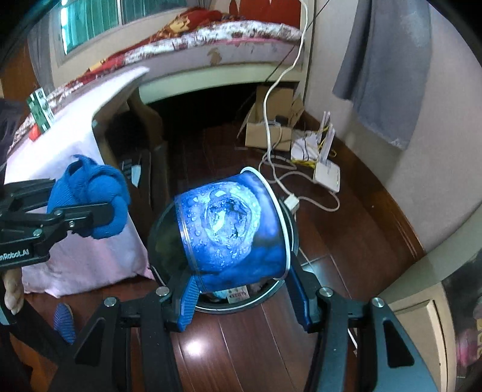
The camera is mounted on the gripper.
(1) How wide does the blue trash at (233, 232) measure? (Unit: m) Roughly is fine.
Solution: 0.05
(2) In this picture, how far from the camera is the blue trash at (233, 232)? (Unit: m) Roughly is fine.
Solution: 0.09
